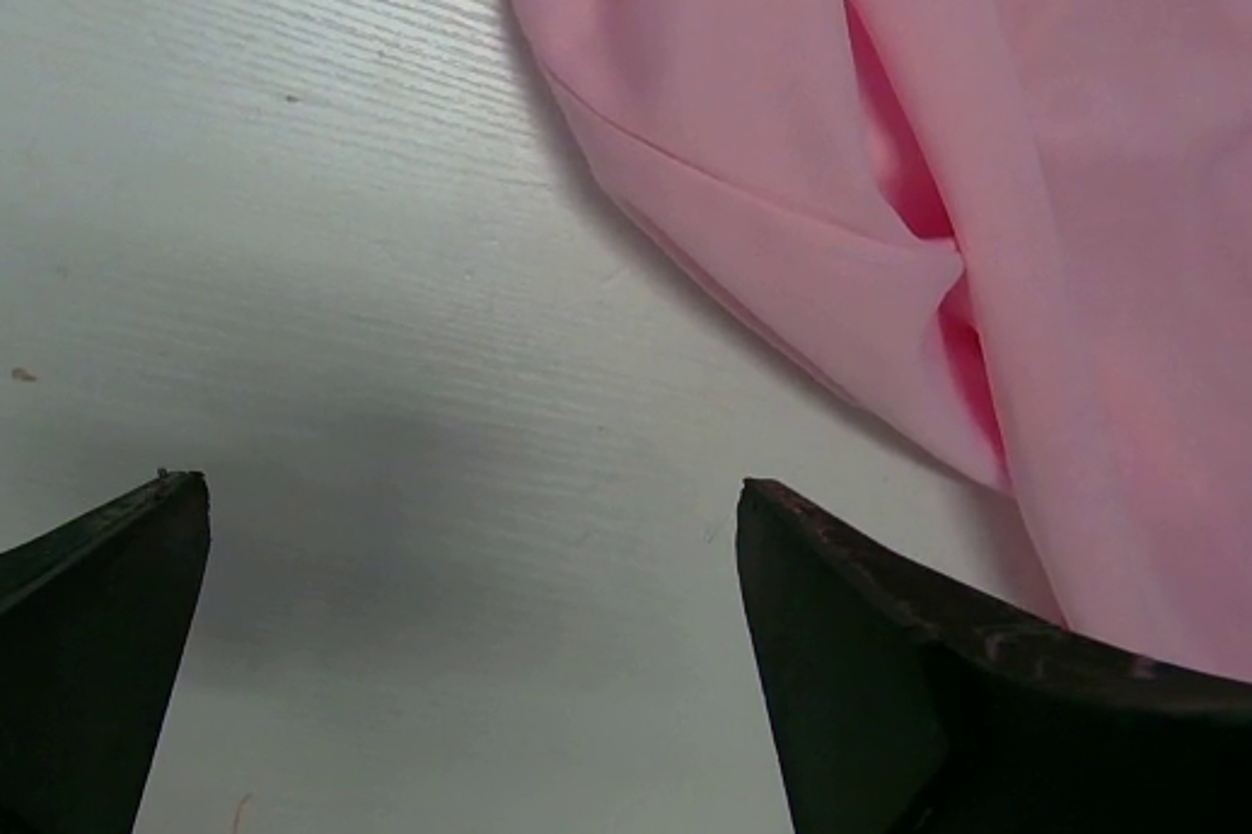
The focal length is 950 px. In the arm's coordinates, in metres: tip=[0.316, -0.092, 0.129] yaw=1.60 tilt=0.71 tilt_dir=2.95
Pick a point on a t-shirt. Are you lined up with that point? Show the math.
T-shirt: pixel (907, 44)
Where the gripper would land if lowered vertically: (408, 368)
Offset right in the picture ≈ 0.123 m
Offset up in the picture ≈ 0.083 m
Picture right, in the arm's axes = (cos(yaw), sin(yaw)) = (cos(1.60), sin(1.60)) = (-0.029, 1.000)
Picture up, in the arm's axes = (-sin(yaw), cos(yaw)) = (-1.000, -0.029)
Move = offset right * picture right + offset up * picture up = 0.123 * (-0.029, 1.000) + 0.083 * (-1.000, -0.029) = (-0.087, 0.121) m
Target = tip + move = (0.316, -0.092) + (-0.087, 0.121) = (0.229, 0.029) m
Length of the move = sqrt((-0.087)^2 + 0.121^2) = 0.149 m
Lined up (within 0.02 m)? 0.149 >= 0.02, so no
